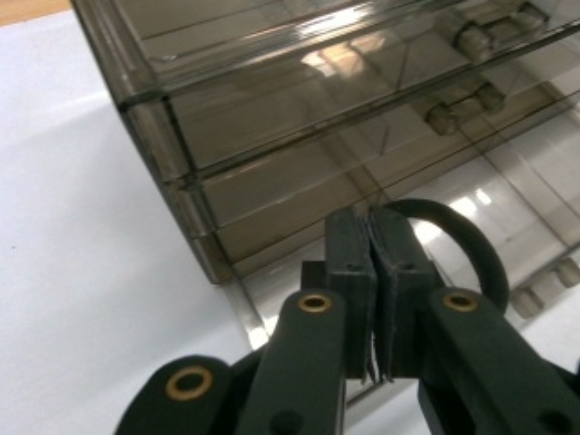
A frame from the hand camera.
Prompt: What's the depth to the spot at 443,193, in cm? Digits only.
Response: 19.6

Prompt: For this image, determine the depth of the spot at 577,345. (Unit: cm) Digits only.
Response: 15.6

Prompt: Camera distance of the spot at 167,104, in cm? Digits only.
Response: 9.2

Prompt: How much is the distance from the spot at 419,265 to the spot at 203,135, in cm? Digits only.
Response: 6.4

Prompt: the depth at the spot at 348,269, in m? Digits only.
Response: 0.078

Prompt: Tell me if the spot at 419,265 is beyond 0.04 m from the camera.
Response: Yes.

